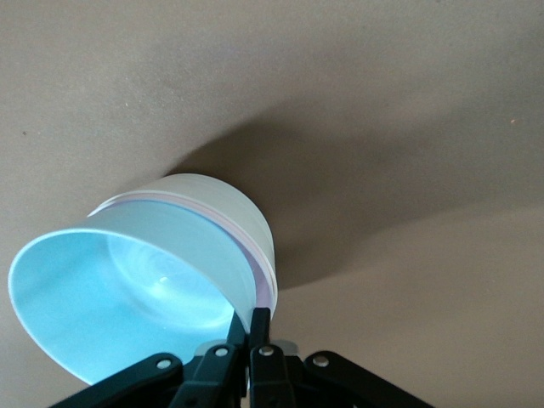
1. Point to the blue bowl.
(128, 297)
